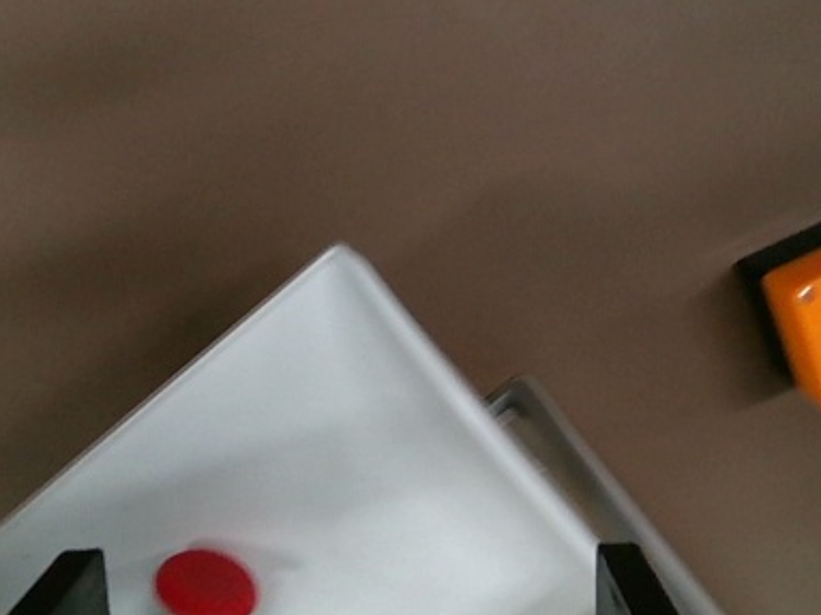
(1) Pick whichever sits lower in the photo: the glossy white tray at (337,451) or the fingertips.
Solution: The fingertips
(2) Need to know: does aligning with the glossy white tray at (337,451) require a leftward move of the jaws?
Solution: Yes
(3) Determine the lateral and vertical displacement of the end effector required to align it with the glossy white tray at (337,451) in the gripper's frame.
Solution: 1.5 centimetres left / 3.2 centimetres down
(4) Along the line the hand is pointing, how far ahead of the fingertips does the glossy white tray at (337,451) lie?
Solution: 15.3 centimetres
